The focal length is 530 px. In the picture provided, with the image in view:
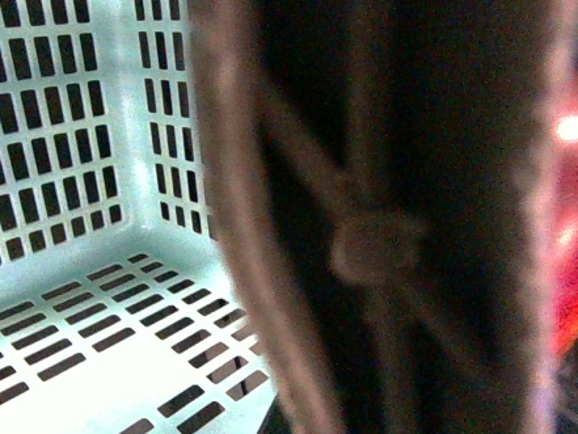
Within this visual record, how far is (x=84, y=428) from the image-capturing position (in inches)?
9.14

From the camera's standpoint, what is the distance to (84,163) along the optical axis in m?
0.316

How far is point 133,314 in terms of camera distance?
291mm

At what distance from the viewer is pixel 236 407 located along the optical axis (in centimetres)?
24.5

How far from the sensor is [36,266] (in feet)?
1.008

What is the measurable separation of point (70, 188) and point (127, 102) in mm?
62

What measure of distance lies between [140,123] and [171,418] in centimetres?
17.6

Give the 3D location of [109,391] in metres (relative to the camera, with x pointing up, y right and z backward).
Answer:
(-0.083, -0.085, -0.249)

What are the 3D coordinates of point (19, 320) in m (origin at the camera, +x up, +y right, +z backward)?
(-0.056, -0.148, -0.286)

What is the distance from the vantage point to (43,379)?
0.251 metres

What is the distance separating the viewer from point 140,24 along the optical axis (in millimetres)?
295

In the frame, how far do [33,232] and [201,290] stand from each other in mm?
102

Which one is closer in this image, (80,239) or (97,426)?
(97,426)

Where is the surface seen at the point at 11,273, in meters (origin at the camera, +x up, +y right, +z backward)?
(-0.032, -0.158, -0.298)

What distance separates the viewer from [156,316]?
0.291 m

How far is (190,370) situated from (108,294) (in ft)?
0.259

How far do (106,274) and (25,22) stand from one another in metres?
0.147

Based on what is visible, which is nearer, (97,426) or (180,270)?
(97,426)

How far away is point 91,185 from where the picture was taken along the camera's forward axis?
0.323 metres

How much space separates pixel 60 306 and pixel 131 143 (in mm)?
108
